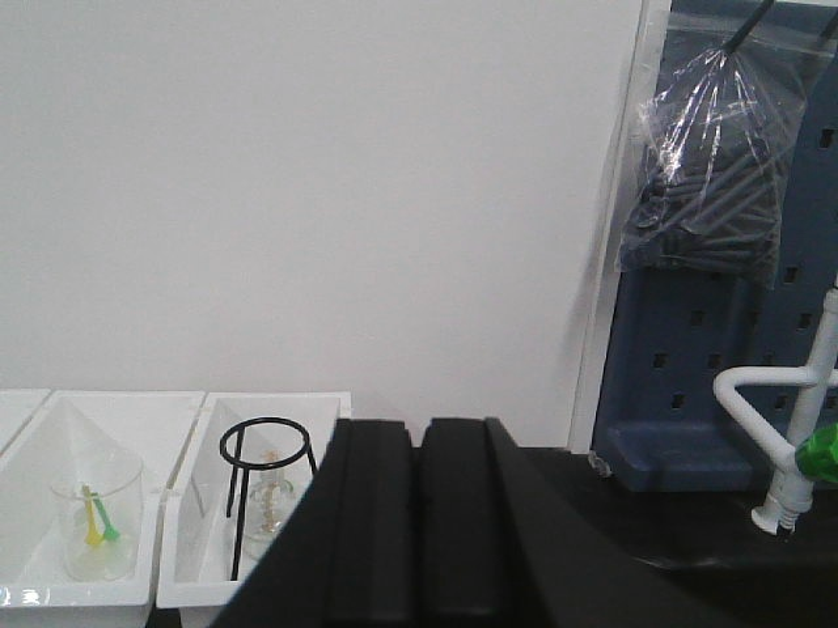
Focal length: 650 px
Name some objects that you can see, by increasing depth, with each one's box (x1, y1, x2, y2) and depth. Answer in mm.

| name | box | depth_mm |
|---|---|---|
| green plastic object | [795, 424, 838, 483] | 478 |
| white plastic bin | [0, 391, 204, 628] | 505 |
| clear plastic cup | [50, 447, 143, 581] | 562 |
| white plastic bin | [157, 392, 351, 628] | 591 |
| clear plastic bag | [618, 41, 807, 287] | 669 |
| blue pegboard panel | [593, 58, 838, 491] | 819 |

